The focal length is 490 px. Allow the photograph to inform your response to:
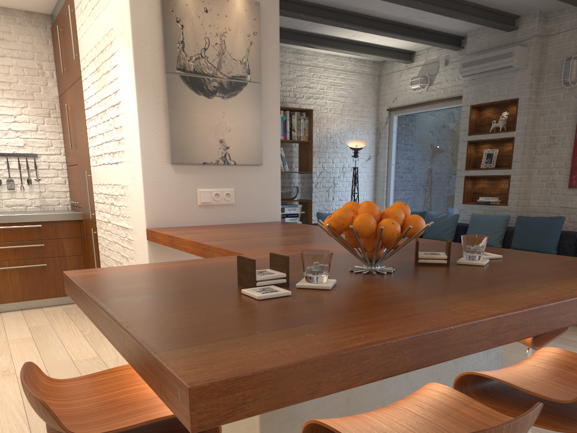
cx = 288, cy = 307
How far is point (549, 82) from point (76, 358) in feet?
19.1

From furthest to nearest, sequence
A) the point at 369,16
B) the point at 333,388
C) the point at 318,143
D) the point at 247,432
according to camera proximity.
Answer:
the point at 318,143 → the point at 369,16 → the point at 247,432 → the point at 333,388

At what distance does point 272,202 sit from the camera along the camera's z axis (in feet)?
11.6

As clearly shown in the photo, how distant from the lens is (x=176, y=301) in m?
1.20

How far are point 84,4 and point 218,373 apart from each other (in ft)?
13.0

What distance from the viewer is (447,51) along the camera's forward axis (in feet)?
22.2

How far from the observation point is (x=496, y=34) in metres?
5.93

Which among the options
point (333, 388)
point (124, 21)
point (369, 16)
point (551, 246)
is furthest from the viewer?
point (369, 16)

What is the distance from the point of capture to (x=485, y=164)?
6366 millimetres

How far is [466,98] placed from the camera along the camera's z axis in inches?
252

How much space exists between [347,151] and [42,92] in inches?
177

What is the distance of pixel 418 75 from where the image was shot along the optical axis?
714cm

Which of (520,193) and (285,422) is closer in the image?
(285,422)

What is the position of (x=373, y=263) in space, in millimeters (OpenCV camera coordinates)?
(269, -142, 1547)

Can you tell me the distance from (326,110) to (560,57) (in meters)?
3.18

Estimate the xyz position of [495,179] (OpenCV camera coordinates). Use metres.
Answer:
(2.70, -1.67, 6.40)

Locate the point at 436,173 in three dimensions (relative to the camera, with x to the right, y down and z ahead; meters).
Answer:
(2.21, -2.00, 7.31)

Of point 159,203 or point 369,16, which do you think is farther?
point 369,16

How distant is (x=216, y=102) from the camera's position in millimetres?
3139

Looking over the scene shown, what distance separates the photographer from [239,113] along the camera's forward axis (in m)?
3.24

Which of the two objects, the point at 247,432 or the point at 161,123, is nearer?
the point at 247,432

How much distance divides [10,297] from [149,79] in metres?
2.81

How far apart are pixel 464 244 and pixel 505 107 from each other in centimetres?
543
